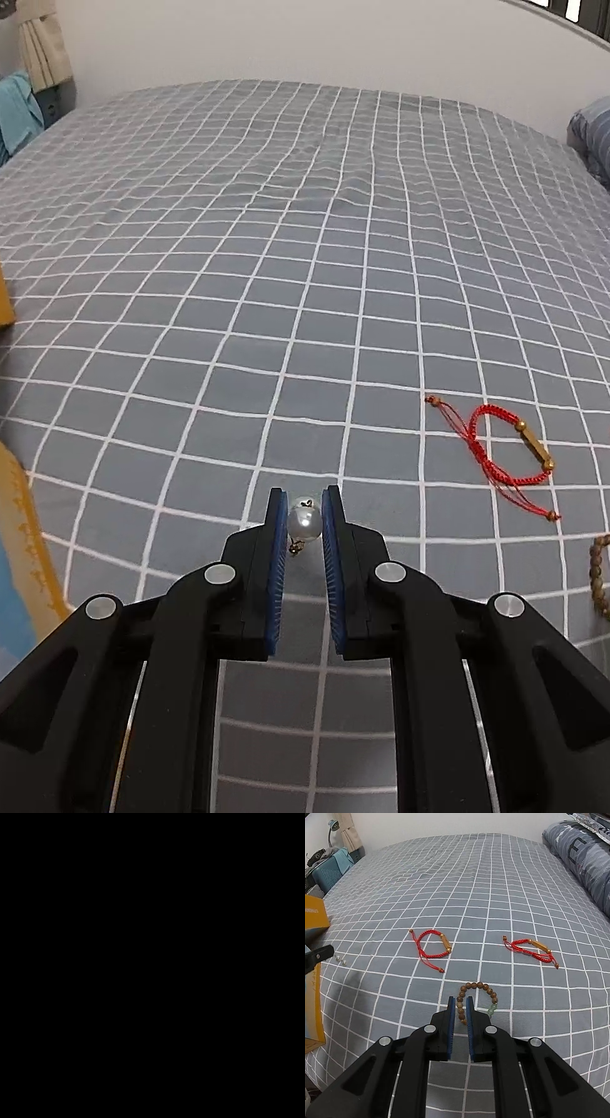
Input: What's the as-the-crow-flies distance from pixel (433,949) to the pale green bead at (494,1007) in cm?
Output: 13.3 centimetres.
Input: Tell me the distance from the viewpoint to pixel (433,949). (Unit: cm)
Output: 23.9 centimetres.
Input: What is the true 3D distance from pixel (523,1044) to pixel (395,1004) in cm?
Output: 17.7 centimetres.
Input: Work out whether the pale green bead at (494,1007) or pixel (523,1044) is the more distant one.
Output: The pale green bead at (494,1007).
